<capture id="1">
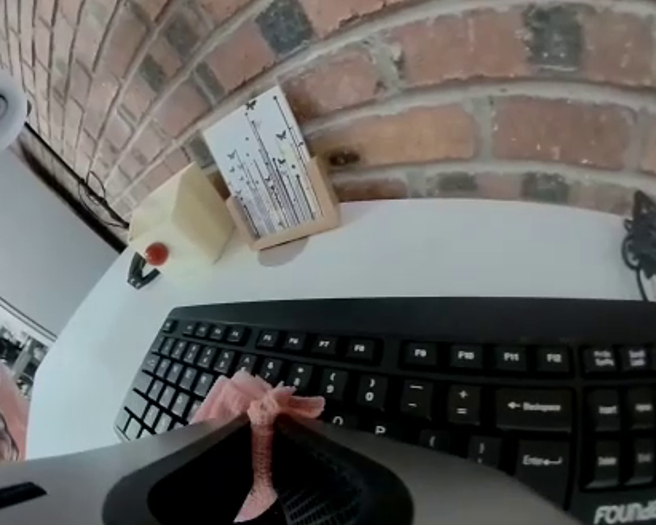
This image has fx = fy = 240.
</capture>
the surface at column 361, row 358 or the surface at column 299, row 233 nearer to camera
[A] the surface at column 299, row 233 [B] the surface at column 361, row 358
B
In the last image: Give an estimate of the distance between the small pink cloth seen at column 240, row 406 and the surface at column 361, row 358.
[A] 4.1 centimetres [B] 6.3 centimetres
B
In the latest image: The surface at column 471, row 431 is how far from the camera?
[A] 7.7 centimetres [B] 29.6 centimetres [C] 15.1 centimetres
A
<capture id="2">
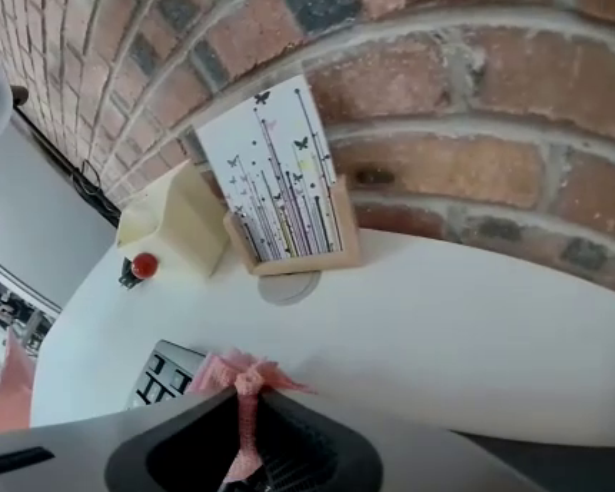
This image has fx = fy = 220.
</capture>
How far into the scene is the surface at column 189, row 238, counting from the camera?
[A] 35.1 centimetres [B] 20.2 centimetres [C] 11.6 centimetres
B
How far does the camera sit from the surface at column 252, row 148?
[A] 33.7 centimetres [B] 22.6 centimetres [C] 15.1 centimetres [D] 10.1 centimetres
C
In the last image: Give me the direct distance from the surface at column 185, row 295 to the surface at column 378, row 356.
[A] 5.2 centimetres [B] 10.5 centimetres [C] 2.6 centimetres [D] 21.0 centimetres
D
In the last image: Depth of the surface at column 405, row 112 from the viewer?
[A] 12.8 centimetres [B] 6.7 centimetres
A
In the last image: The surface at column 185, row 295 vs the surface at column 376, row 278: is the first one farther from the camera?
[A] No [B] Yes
B
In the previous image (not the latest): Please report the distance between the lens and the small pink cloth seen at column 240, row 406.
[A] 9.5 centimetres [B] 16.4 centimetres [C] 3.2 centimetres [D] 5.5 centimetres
A
